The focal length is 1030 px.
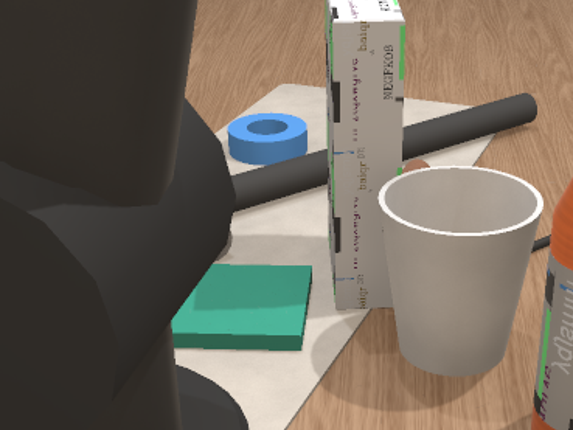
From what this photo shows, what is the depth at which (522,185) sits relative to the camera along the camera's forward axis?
1.747ft

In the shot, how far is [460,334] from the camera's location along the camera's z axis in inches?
20.31

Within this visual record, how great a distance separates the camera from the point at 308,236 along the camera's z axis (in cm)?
67.5

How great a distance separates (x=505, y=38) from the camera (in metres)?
1.064

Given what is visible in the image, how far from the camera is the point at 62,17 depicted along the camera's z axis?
30.8 centimetres

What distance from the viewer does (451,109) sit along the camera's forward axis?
87.7 centimetres

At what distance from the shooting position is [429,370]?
1.756ft

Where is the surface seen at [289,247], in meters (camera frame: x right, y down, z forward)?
(0.002, 0.021, 0.662)

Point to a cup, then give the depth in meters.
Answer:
(457, 272), 0.494 meters

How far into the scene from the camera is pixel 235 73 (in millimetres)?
985

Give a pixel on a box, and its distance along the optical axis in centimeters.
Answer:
(362, 132), 54.3 centimeters

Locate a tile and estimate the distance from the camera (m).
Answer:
(246,309), 0.576 m

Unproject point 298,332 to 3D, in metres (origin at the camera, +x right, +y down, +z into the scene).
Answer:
(0.007, 0.063, 0.552)
